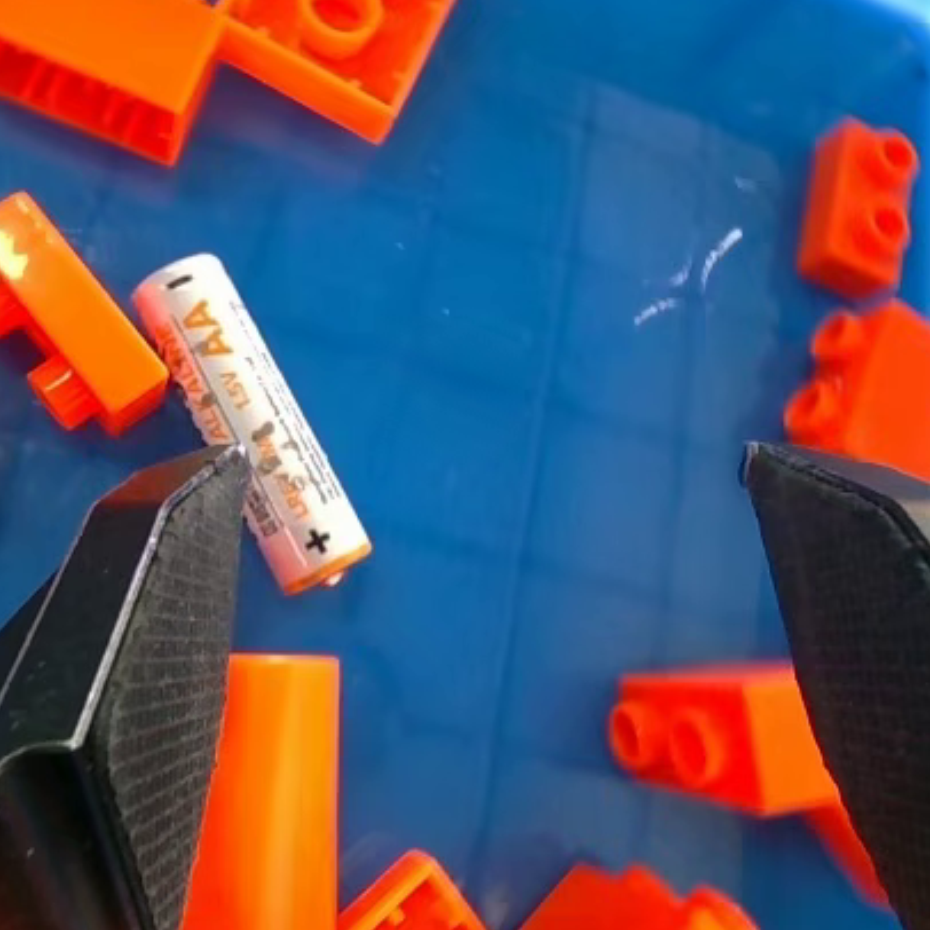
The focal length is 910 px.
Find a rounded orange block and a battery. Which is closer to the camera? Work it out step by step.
Rounded orange block: pixel (262, 889), depth ≈ 10.6 cm
Battery: pixel (312, 539), depth ≈ 12.6 cm
Depths: 10.6 < 12.6
Closer to the camera: rounded orange block
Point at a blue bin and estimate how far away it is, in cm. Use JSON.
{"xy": [537, 312], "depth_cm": 16.0}
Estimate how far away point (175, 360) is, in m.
0.13
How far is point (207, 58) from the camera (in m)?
0.14
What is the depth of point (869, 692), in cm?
7.6
